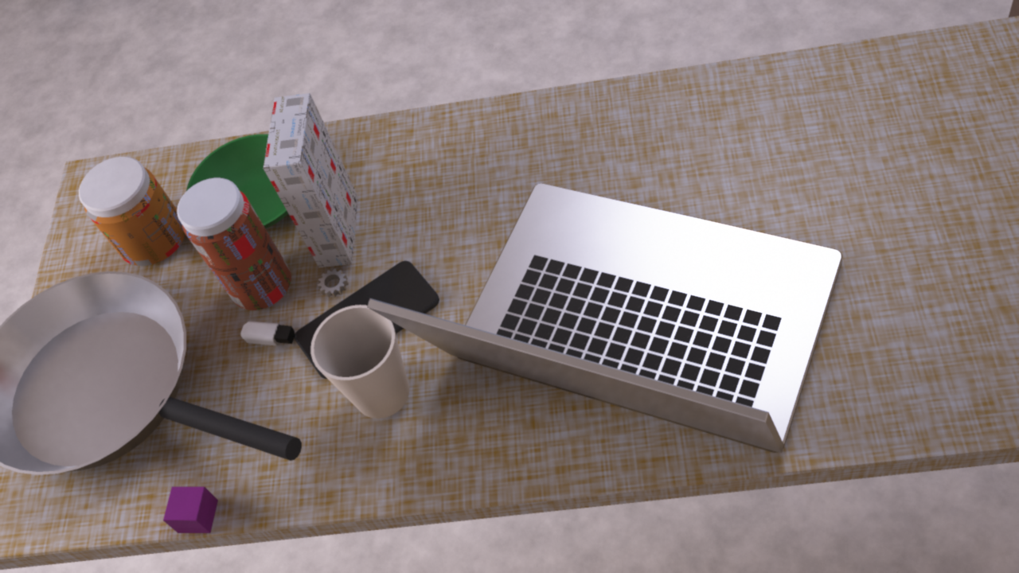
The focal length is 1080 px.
In camera coordinates, the plug @ (267, 333) has a depth of 44.5 in.
In camera coordinates, the block @ (190, 510) has a depth of 39.8 in.
In camera coordinates, the spot at pixel (119, 230) has a depth of 46.1 in.
In camera coordinates, the laptop @ (648, 313) has a depth of 42.1 in.
In camera coordinates, the spot at pixel (656, 357) has a depth of 41.0 in.
In camera coordinates, the pan @ (101, 377) has a depth of 45.4 in.
Straight-line distance, the laptop @ (648, 313) to the block @ (190, 510): 18.8 in.
A string stretched from the plug @ (267, 333) to the pan @ (101, 377) would measure 7.5 in.
